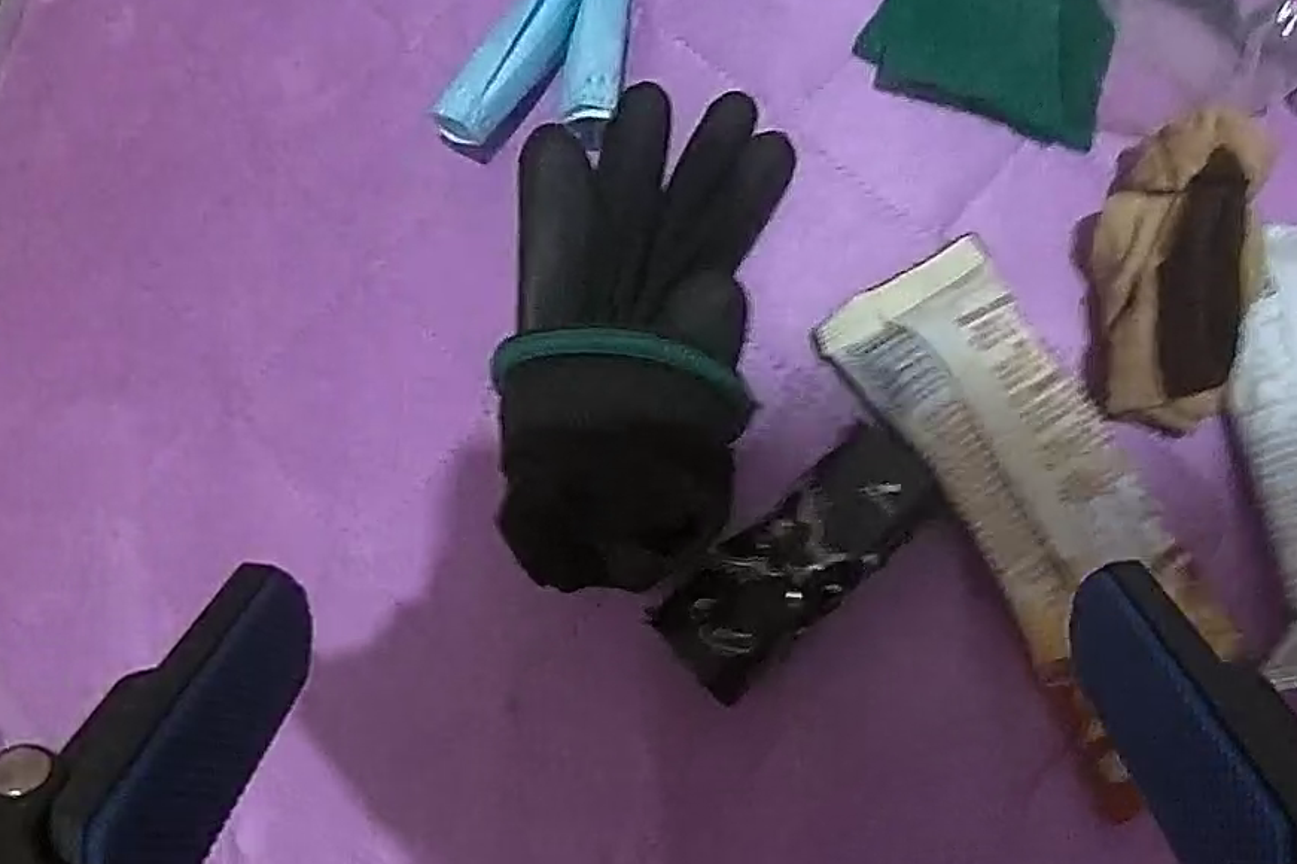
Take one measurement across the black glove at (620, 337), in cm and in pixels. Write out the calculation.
Real size: about 5.6 cm
Opposite edges: (517, 323), (738, 353)
Size in the image = sqrt((738 - 517)^2 + (353 - 323)^2) = 223 px
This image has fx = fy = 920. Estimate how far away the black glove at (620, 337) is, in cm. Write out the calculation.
Distance = focal length * real size / size in the image = 920 * 5.6 / 223 = 23.1 cm
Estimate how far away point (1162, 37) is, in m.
0.275
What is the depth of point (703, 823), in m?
0.210
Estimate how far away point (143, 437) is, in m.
0.257
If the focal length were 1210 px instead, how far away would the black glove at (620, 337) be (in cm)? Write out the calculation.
Distance = focal length * real size / size in the image = 1210 * 5.6 / 223 = 30.4 cm
